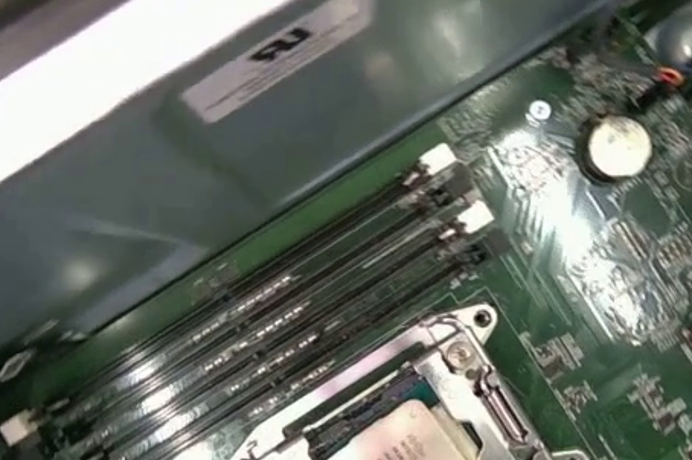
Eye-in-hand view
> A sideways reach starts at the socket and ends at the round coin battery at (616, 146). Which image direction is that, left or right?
Right
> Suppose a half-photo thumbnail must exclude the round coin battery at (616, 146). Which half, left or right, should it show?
Left
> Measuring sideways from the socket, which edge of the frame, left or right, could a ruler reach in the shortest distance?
Right
